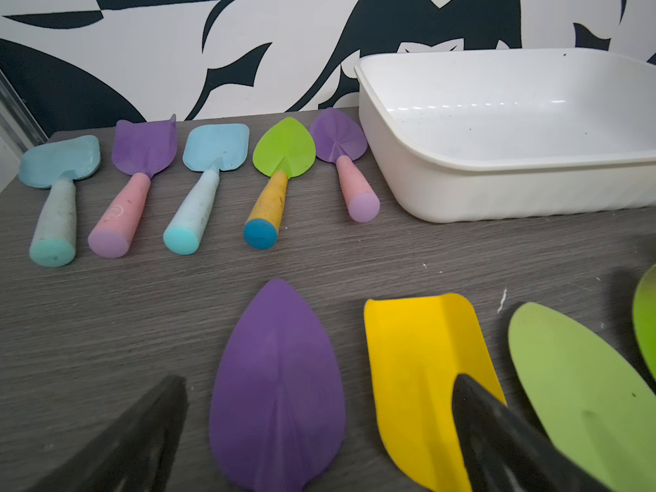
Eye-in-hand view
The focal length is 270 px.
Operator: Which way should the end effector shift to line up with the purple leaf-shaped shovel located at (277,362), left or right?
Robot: Left.
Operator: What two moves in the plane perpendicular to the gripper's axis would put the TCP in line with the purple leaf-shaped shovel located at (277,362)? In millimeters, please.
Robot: 20 mm left / 44 mm down.
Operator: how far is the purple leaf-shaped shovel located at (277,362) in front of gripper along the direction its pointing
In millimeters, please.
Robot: 48 mm.
